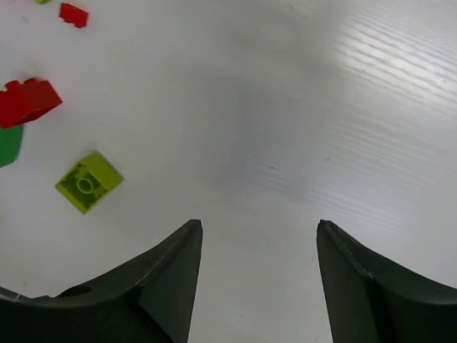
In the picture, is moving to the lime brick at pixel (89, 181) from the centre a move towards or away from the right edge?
away from
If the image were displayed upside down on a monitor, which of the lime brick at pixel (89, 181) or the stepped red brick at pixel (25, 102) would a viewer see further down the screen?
the stepped red brick
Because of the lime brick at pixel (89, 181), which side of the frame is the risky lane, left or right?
left
